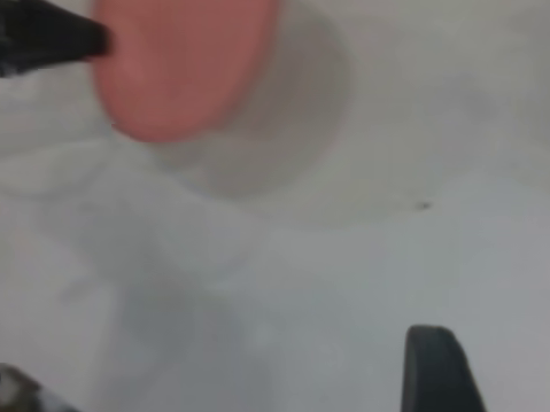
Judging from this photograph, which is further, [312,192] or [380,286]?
[312,192]

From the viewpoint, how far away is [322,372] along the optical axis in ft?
1.534

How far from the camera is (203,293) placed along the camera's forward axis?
52.3 cm

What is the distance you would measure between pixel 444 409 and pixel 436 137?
0.438m

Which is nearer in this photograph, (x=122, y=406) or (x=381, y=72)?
(x=122, y=406)

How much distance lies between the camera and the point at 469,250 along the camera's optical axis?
18.51 inches

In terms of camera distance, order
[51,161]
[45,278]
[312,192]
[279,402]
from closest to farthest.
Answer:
1. [279,402]
2. [312,192]
3. [45,278]
4. [51,161]

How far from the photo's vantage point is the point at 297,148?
552 mm

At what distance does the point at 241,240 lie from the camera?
532 mm

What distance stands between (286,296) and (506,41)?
25.4cm

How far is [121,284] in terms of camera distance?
0.552 m

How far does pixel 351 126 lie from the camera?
544 millimetres

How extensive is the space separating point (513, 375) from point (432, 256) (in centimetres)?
9.3

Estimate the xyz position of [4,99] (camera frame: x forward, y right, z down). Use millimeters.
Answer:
(691, -267, -105)

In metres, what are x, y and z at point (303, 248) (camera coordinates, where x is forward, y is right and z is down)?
(0.512, 0.021, 0.031)

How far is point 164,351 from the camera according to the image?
1.685ft

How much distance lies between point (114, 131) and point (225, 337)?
23.1 centimetres

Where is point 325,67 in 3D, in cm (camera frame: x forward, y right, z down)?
(57.8, 4.2, -11.5)

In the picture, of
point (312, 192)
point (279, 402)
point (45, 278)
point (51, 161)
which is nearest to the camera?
point (279, 402)

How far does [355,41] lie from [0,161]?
1.132ft

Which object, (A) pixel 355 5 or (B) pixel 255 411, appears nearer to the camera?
(B) pixel 255 411

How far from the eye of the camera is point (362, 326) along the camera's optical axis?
47.2 cm

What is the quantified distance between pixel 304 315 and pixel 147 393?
127 mm
